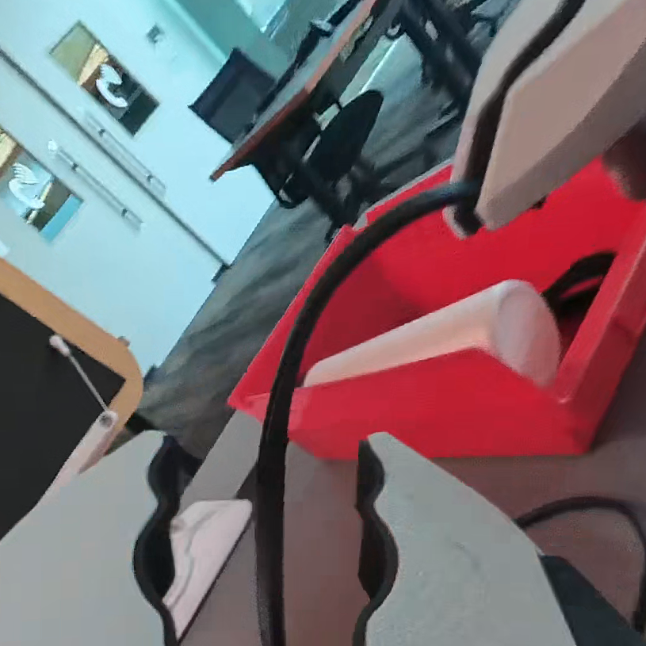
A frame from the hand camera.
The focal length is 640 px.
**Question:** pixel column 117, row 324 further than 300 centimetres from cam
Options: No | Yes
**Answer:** Yes

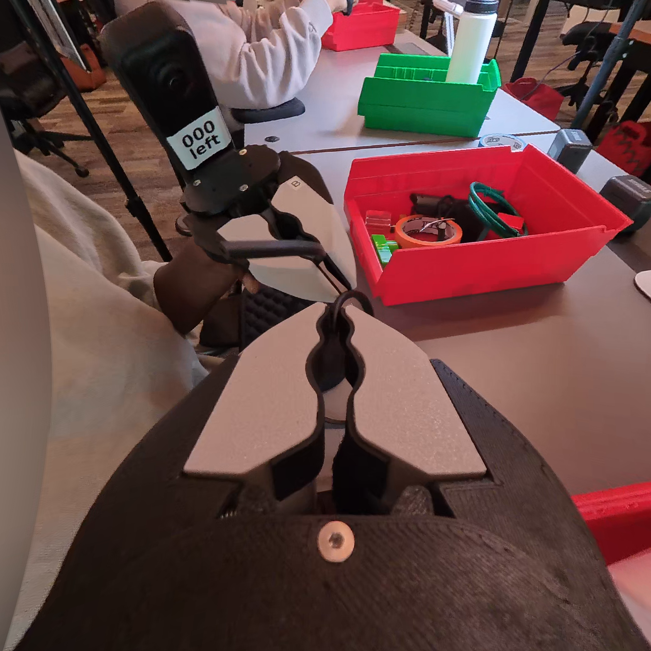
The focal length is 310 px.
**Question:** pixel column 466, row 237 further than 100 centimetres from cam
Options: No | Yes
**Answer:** No

